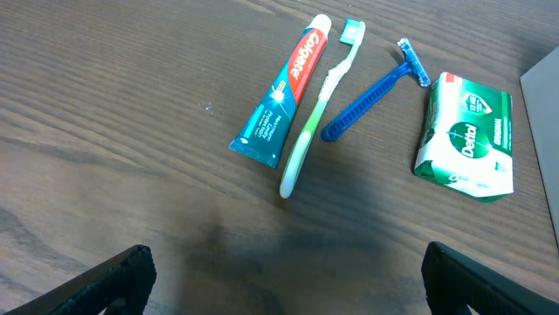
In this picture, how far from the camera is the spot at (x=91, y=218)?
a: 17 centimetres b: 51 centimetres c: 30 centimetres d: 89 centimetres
a
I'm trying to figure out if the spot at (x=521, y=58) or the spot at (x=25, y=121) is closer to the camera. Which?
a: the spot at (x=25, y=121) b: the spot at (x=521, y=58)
a
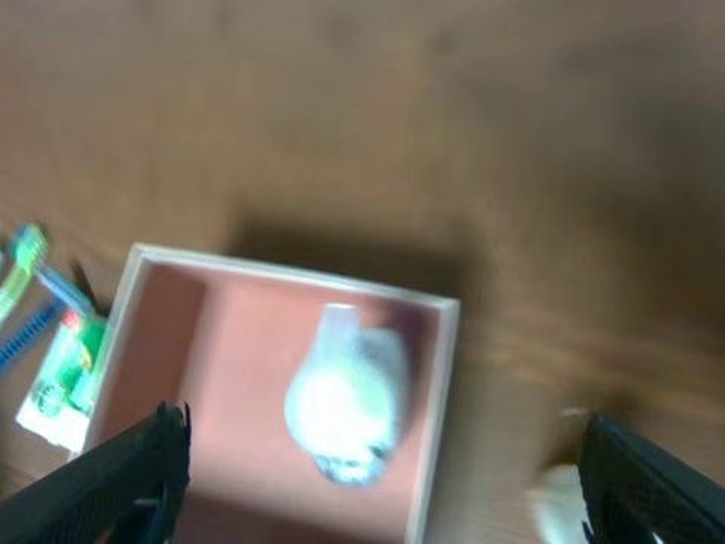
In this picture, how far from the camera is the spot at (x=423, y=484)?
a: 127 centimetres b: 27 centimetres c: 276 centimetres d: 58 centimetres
b
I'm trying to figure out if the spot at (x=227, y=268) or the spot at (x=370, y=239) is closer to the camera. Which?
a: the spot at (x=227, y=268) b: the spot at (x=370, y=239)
a
